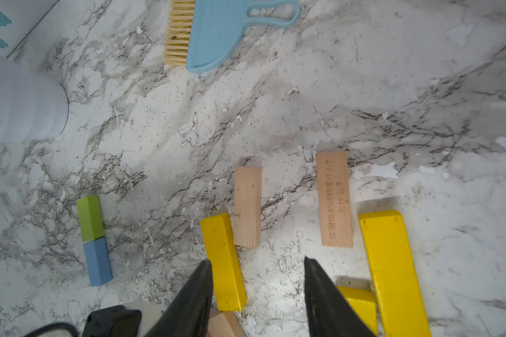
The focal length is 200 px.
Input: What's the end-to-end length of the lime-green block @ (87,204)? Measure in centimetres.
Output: That's around 6.0 centimetres.
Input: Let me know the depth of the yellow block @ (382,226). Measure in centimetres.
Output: About 15.3 centimetres.
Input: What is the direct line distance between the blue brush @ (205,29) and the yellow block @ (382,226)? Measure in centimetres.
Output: It comes to 24.9 centimetres.
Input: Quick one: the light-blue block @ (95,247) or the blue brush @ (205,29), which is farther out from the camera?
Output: The light-blue block is deeper.
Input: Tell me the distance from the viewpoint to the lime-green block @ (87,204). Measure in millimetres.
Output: The depth is 286 millimetres.
